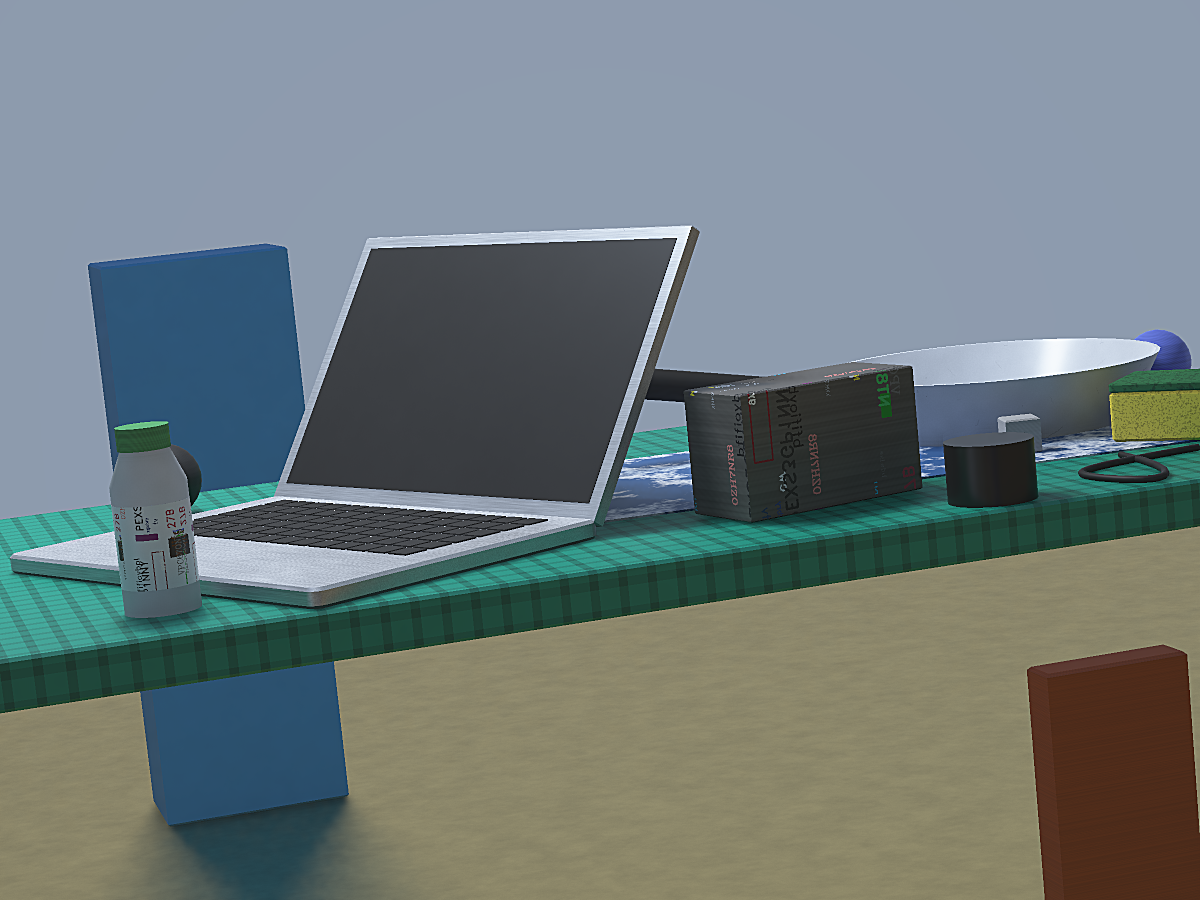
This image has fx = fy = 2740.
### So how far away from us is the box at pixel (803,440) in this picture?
1.64 m

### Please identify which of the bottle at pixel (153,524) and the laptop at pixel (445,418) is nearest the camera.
the bottle

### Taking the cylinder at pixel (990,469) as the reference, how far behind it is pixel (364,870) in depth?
2.75 m

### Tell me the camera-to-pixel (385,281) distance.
1.87 m

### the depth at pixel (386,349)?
1.84 m

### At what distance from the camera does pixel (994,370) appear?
2.04 m

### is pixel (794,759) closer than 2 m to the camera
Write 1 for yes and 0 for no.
0

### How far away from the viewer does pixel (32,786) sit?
5.13 m

